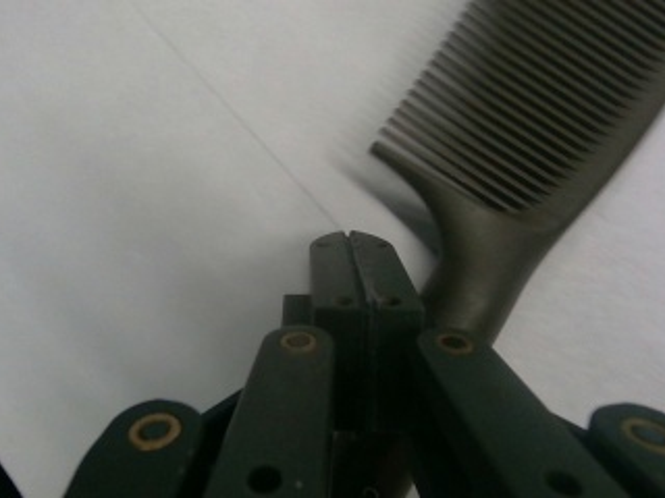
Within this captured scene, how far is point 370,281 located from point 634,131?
7.6 centimetres

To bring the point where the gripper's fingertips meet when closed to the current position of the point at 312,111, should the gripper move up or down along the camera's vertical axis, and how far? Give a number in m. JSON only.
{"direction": "up", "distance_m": 0.042}

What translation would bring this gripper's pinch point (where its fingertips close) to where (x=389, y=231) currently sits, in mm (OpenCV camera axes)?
(12, -11, 0)

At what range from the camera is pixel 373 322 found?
7.5 centimetres

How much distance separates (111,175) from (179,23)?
0.046 m

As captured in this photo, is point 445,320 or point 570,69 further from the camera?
point 570,69

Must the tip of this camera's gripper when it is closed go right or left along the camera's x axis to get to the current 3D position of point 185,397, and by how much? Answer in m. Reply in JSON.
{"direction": "left", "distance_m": 0.039}

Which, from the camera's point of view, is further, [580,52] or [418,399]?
[580,52]

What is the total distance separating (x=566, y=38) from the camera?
109 mm

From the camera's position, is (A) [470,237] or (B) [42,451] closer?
(A) [470,237]

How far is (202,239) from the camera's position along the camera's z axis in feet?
0.380

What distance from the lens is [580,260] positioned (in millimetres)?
109

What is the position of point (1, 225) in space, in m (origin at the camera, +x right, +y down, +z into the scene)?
(-0.092, -0.007, 0.120)

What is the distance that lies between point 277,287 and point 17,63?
0.328 feet

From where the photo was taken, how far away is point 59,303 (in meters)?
0.117

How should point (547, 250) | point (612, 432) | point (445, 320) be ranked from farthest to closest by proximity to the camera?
point (547, 250) → point (445, 320) → point (612, 432)

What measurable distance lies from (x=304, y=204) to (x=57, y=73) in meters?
0.081

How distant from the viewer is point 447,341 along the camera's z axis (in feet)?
0.241

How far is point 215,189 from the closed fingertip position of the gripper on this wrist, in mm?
40

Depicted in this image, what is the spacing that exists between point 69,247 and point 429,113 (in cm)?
10.0

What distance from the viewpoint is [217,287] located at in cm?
11.4

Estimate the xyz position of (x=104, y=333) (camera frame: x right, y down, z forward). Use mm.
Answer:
(-60, 22, 115)

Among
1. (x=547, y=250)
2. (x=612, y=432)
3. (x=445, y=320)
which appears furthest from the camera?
(x=547, y=250)

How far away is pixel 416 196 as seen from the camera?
0.113m

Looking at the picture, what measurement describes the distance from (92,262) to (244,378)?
51 millimetres

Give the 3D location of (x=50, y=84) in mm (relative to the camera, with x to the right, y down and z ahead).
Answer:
(-80, -47, 123)

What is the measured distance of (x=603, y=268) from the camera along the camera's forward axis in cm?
10.9
